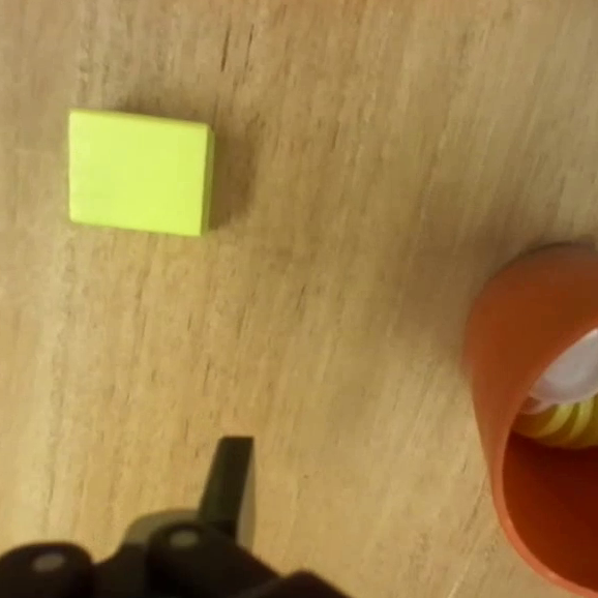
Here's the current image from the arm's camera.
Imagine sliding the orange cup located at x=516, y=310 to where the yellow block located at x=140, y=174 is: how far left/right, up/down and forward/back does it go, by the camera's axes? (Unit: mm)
95mm to the left, 35mm up, 1mm forward
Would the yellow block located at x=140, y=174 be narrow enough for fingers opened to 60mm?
Yes
